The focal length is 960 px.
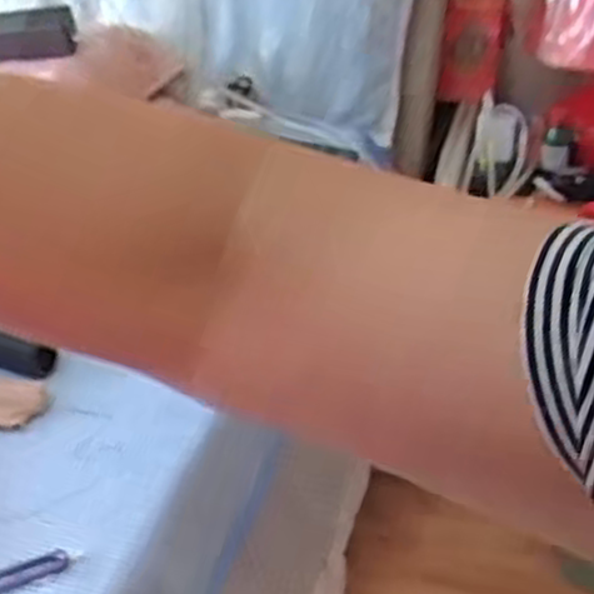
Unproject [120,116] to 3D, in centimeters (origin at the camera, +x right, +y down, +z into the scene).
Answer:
(-5.7, -5.7, 31.1)

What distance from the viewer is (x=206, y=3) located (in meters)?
1.403

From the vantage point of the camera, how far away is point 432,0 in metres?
1.418

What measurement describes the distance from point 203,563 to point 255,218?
0.594m

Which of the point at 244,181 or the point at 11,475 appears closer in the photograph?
the point at 244,181

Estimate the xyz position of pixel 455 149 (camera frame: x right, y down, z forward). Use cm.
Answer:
(22.5, -20.8, 143.4)

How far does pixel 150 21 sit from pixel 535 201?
1.958 feet

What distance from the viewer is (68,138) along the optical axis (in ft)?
0.998

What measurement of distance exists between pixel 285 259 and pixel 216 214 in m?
0.026

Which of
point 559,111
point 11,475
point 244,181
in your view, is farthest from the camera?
point 559,111

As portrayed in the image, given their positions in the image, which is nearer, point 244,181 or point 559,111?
point 244,181

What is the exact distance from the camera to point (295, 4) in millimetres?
1367

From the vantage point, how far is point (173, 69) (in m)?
1.373

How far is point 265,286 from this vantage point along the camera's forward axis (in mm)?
298

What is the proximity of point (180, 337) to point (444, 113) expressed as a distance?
1.317m

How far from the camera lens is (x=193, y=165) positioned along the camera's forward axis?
0.307 metres

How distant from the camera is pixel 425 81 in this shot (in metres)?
1.518

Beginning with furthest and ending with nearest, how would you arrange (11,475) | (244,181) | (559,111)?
1. (559,111)
2. (11,475)
3. (244,181)

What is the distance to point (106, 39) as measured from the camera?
4.213 feet

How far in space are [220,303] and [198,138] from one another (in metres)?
0.054

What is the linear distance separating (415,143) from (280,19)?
315mm

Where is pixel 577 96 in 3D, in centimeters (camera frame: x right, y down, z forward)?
(37.3, -26.4, 136.2)
